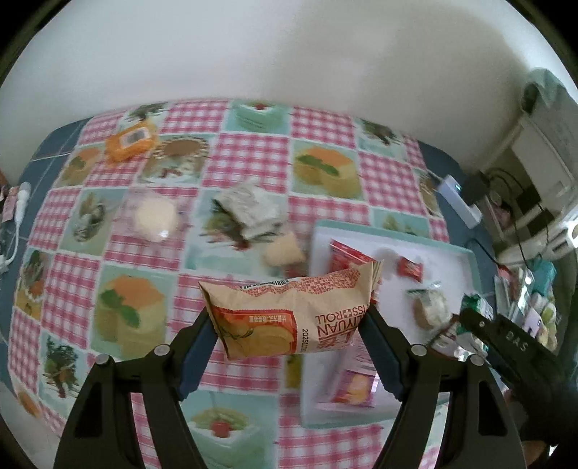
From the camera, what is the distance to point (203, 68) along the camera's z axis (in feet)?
1.025

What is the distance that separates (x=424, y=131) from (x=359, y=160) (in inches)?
10.15

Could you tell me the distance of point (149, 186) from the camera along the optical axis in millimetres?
277

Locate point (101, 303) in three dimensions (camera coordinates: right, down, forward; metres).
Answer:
(-0.234, 0.070, 0.198)

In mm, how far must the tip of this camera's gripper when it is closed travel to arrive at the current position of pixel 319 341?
38

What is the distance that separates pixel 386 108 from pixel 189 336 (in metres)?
0.526

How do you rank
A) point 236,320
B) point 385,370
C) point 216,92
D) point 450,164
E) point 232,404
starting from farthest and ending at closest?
point 450,164 → point 216,92 → point 232,404 → point 236,320 → point 385,370

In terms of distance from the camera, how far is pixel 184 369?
6.4 cm

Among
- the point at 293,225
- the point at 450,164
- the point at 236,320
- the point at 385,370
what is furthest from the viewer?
the point at 450,164

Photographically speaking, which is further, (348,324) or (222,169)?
(222,169)

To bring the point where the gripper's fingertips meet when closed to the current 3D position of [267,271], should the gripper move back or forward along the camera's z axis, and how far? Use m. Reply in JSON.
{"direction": "forward", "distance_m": 0.122}

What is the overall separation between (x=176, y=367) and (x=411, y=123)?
0.584 m

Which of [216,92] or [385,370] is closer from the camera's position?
[385,370]

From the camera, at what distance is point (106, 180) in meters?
0.270

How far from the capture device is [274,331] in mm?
93

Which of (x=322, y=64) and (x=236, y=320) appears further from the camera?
(x=322, y=64)

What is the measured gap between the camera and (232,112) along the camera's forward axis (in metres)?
0.347

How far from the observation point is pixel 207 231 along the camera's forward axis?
26.2 centimetres

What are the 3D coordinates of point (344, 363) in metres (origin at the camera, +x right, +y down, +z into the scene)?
(0.056, 0.114, 0.192)

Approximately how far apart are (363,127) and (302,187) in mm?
220

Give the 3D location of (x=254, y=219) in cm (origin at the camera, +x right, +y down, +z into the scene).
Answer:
(-3.9, -3.3, 25.8)

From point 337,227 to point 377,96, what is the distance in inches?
13.26

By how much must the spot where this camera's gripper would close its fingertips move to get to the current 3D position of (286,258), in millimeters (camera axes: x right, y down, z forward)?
(-1, -23, 105)

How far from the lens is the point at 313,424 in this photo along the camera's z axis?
0.169 m

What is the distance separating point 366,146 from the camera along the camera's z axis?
1.219 feet

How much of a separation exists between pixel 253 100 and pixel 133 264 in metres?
0.372

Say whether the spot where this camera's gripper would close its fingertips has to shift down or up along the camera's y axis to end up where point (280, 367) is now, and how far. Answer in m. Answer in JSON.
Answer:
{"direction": "down", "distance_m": 0.092}
